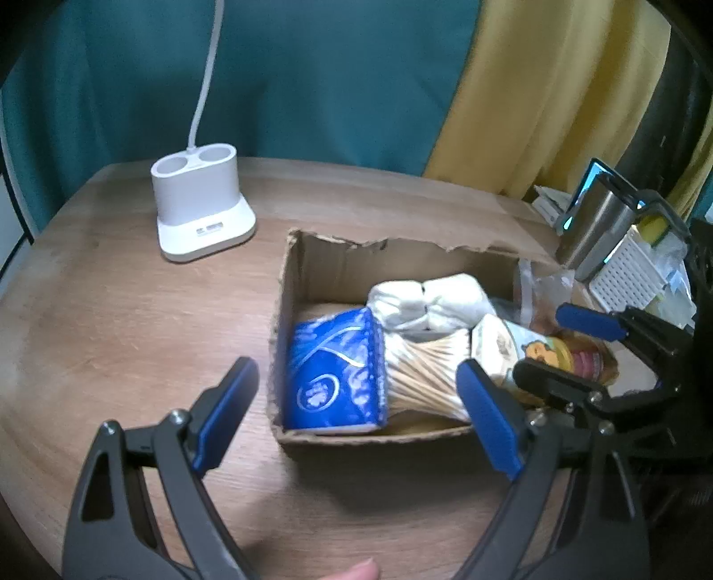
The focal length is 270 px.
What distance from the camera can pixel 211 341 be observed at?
178 millimetres

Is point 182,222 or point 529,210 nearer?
point 182,222

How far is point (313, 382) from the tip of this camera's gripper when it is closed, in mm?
29

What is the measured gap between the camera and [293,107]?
314 millimetres

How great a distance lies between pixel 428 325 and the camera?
0.17m

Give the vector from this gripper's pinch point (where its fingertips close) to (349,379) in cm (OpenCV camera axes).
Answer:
(-0.3, 1.2, 0.6)

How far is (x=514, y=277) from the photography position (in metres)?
0.20

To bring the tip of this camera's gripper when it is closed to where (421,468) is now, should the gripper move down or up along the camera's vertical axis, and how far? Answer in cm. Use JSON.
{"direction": "down", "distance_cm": 8.1}

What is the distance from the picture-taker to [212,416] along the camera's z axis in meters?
0.07

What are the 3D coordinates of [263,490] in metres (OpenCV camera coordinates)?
(-0.054, 0.118, 0.121)

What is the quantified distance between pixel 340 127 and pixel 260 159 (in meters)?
0.13

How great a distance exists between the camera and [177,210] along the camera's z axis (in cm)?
21.7

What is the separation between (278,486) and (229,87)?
44.0cm

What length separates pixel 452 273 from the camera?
0.652 feet

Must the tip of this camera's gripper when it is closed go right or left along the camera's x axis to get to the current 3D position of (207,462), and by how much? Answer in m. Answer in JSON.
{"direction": "left", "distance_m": 0.043}

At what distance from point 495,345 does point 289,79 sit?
0.38 m

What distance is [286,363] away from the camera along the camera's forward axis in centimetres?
15.0

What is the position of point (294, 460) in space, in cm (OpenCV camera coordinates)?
(-3.6, 10.3, 13.8)

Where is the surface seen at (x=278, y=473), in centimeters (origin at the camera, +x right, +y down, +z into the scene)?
(-4.5, 10.9, 13.1)

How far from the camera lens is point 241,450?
13.4cm

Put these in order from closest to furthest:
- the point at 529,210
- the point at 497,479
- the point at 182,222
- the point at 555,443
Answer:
the point at 555,443, the point at 497,479, the point at 182,222, the point at 529,210

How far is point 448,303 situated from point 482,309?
0.03m

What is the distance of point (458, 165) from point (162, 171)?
42.4cm

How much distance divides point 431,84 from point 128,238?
16.93 inches

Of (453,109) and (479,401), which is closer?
(479,401)

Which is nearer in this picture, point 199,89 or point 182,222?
point 182,222

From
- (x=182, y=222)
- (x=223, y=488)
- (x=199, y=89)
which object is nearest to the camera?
(x=223, y=488)
